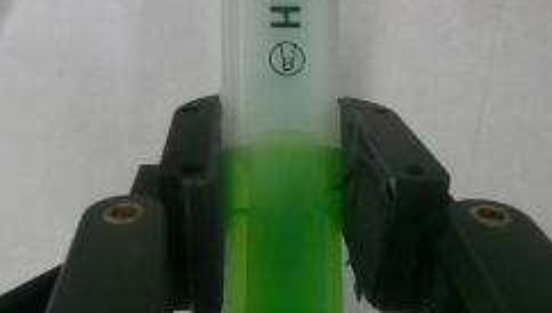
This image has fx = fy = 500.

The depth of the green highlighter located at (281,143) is 88 mm.
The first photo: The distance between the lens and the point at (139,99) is 181 mm.
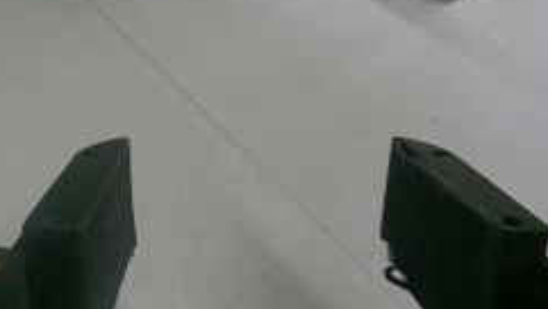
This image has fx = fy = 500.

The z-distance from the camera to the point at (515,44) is 208 mm.
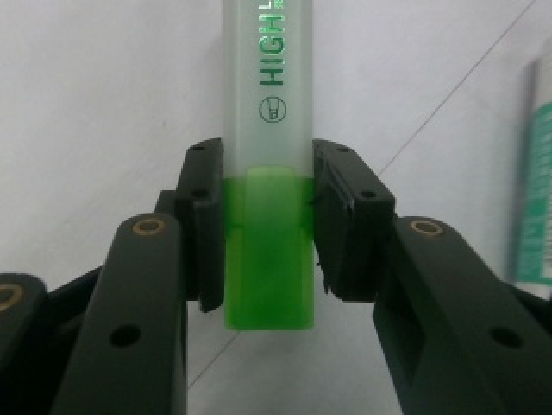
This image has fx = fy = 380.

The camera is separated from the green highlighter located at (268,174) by 89 mm.
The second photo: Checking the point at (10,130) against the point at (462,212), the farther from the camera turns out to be the point at (10,130).
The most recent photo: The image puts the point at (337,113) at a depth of 134 mm.
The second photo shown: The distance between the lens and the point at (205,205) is 162 mm.
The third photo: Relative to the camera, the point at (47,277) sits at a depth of 120 mm.
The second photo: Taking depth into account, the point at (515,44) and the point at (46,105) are 187 mm apart.
